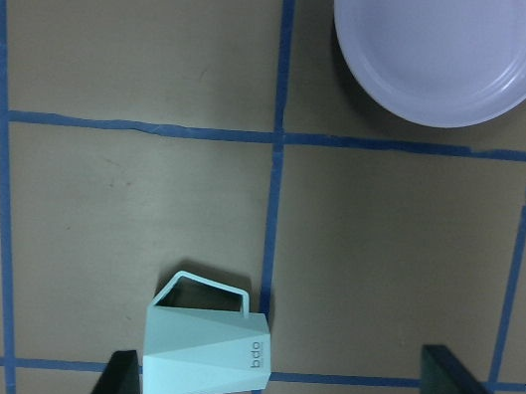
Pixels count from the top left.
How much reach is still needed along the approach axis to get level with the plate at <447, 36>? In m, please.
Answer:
Roughly 0.258 m ahead of the tips.
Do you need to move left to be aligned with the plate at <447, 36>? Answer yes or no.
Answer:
No.
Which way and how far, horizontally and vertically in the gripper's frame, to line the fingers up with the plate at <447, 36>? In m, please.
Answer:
Move 0.164 m right and 0.164 m up.
